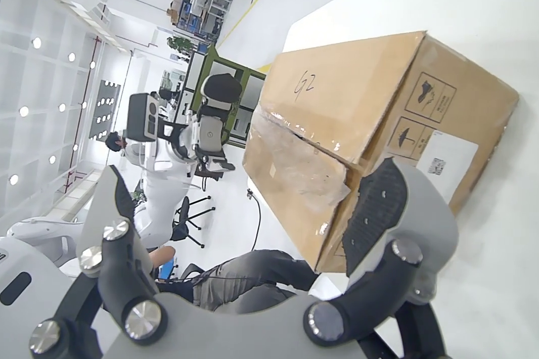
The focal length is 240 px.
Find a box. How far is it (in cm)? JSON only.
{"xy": [406, 97], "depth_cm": 19.9}
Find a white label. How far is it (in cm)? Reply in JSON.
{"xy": [446, 159], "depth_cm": 23.5}
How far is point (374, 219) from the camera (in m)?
0.083
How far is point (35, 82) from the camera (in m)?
4.722
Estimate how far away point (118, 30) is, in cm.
610.1
